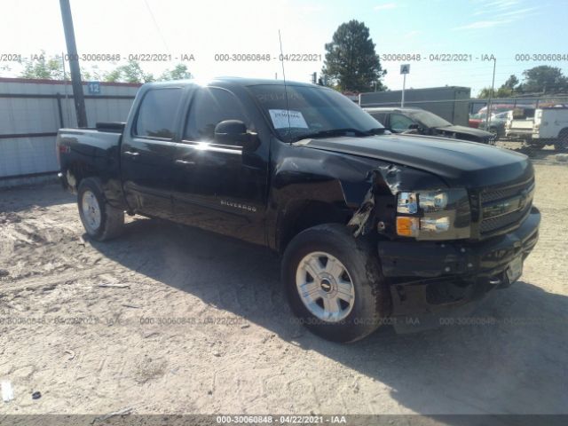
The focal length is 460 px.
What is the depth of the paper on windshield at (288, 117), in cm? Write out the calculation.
Endpoints: (268, 110), (308, 127)
Actual size ≈ 37.9 cm
Apparent size = √((308 - 268)² + (127 - 110)²) = 43 px
Depth = focal length × actual size / apparent size = 460 × 37.9 / 43 = 405.4 cm
